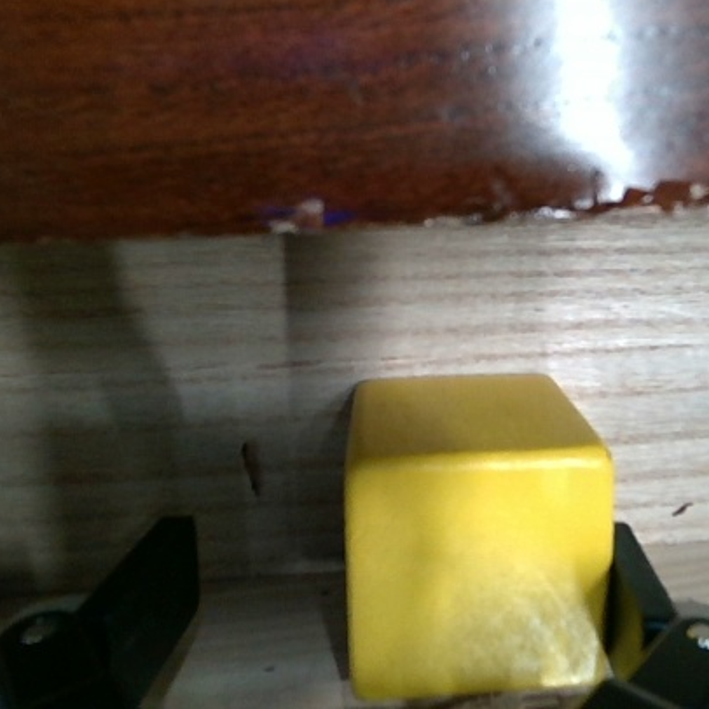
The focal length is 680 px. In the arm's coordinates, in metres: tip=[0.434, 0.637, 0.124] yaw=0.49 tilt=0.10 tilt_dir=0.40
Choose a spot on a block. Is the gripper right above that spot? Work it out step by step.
Block: pixel (477, 533)
Spot straight below the gripper: (401, 538)
Offset right in the picture ≈ 0.013 m
Offset up in the picture ≈ 0.020 m
Picture right, in the arm's axes = (cos(yaw), sin(yaw)) = (cos(0.49), sin(0.49)) = (0.882, 0.471)
Picture up, in the arm's axes = (-sin(yaw), cos(yaw)) = (-0.471, 0.882)
Move = offset right × picture right + offset up × picture up = 0.013 × (0.882, 0.471) + 0.020 × (-0.471, 0.882) = (0.002, 0.024) m
Goal = tip + move = (0.434, 0.637) + (0.002, 0.024) = (0.436, 0.661) m
Length of the move = √(0.002² + 0.024²) = 0.024 m
Lined up (within 0.02 m)? 0.024 ≥ 0.02, so no
